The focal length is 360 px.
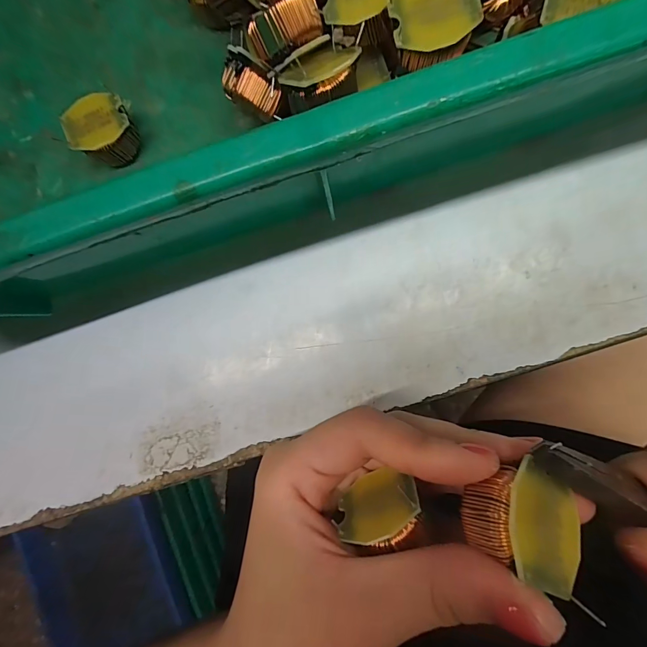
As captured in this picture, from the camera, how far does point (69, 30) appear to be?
0.201 metres

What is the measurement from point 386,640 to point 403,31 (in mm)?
196

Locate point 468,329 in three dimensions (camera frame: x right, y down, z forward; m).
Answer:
(0.068, 0.003, 0.168)

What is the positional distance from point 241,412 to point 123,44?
8.19 inches

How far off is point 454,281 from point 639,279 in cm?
7.9

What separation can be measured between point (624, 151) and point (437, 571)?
190 millimetres

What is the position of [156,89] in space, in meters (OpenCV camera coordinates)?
(-0.089, -0.124, 0.191)

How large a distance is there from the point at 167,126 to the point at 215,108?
2.8cm

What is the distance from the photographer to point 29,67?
20.1 centimetres

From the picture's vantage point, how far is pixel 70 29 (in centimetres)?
20.1

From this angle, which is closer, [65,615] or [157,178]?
[157,178]

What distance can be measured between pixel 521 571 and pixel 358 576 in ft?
0.153

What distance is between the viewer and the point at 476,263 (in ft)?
0.554

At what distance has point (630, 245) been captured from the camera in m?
0.160

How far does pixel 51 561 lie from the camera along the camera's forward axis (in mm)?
663

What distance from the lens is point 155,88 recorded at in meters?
0.191

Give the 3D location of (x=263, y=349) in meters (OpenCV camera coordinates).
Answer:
(-0.030, 0.013, 0.182)

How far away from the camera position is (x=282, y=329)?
182 mm

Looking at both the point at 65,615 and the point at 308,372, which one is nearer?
the point at 308,372

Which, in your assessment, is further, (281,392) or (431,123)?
(281,392)

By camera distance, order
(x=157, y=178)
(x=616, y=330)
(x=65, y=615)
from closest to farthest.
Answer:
(x=157, y=178) < (x=616, y=330) < (x=65, y=615)

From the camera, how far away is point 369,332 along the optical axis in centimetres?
17.3

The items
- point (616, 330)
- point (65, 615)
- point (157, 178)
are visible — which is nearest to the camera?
point (157, 178)
